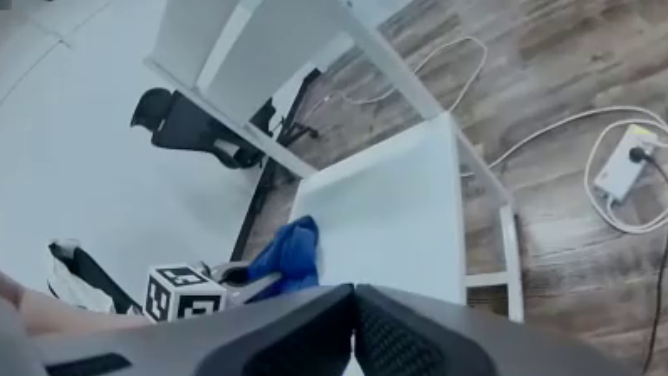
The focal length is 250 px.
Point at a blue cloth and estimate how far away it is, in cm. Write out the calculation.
Location: (289, 254)
Endpoints: (249, 267), (314, 250)
Span in pixels = √((314 - 249)² + (267 - 250)²) = 67 px
Actual span ≈ 11.2 cm
Depth = focal length × actual span / span in pixels = 250 × 11.2 / 67 = 41.8 cm
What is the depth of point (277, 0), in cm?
28.3
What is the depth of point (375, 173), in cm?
42.1
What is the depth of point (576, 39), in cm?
70.6
